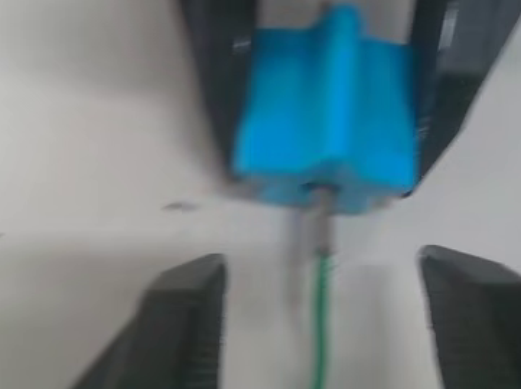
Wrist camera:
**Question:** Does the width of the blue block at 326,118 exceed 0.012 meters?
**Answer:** yes

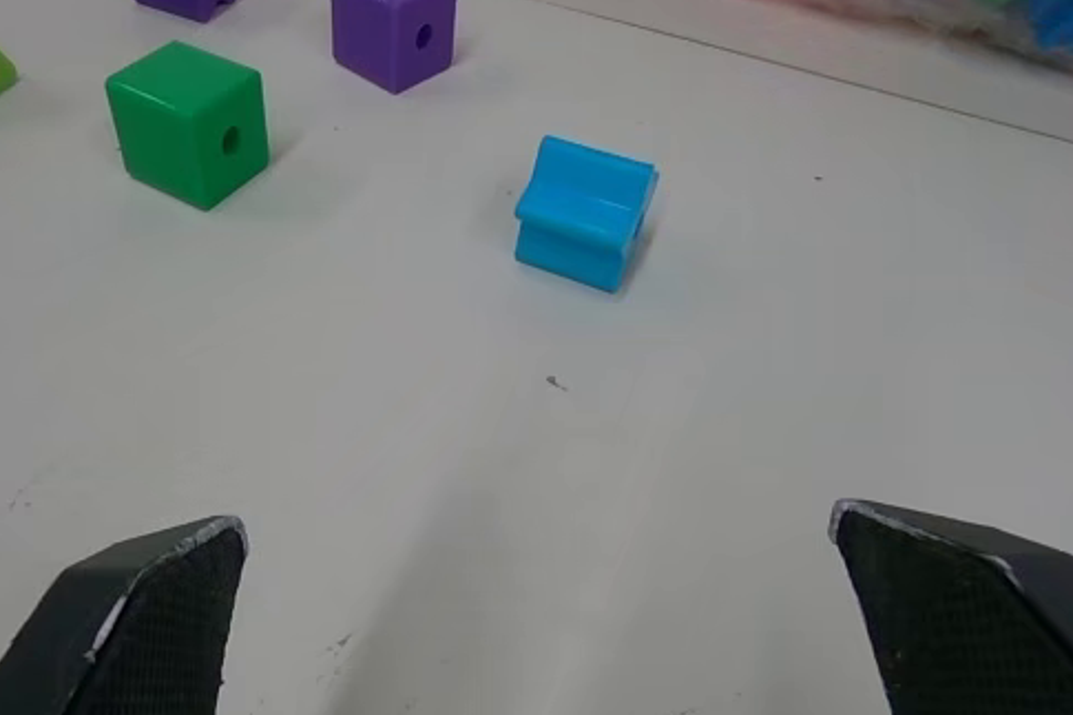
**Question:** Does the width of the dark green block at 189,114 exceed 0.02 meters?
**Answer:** yes

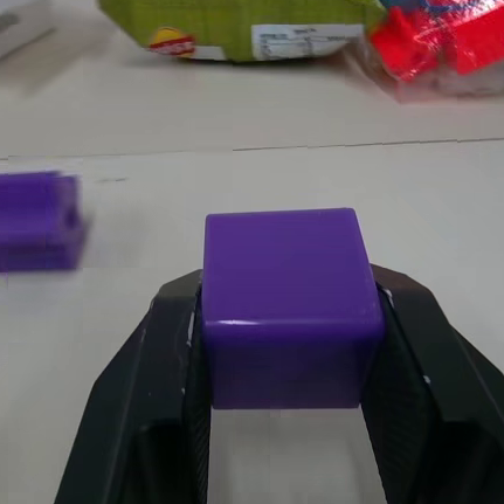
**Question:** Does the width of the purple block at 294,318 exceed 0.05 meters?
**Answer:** no

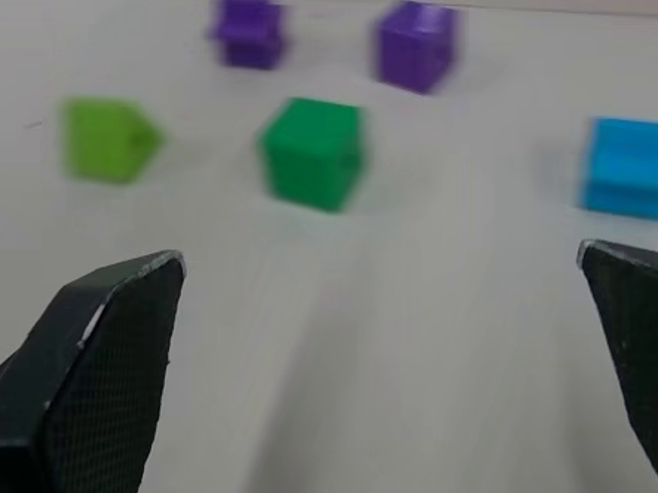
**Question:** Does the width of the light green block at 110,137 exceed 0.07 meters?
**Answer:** no

